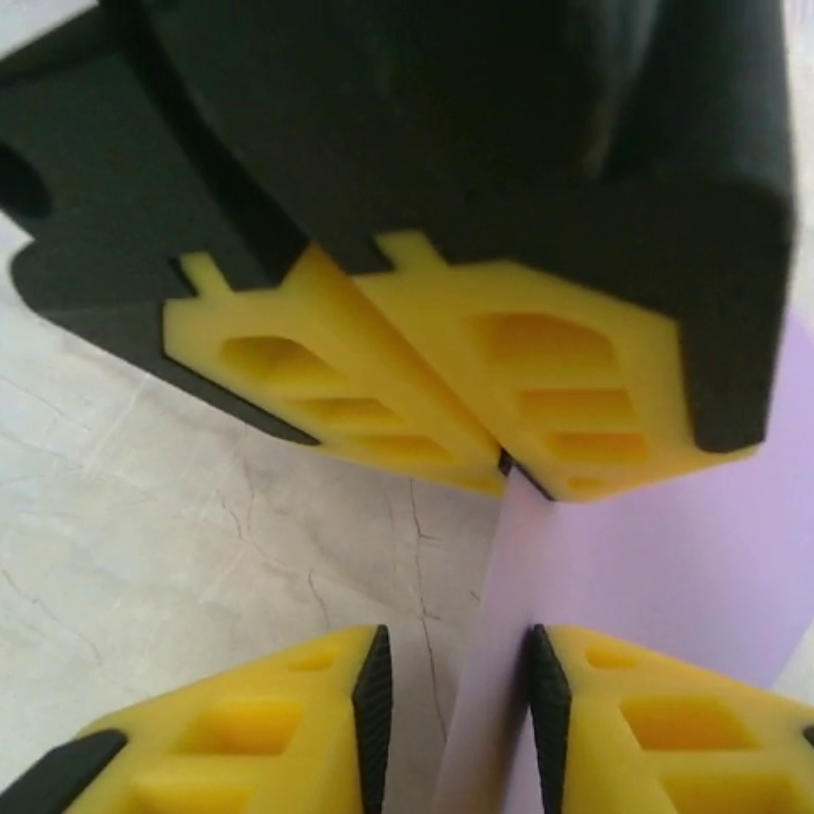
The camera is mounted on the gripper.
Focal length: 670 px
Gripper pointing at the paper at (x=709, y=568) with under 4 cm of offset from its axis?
No.
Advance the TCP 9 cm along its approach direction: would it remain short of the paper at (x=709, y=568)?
No.
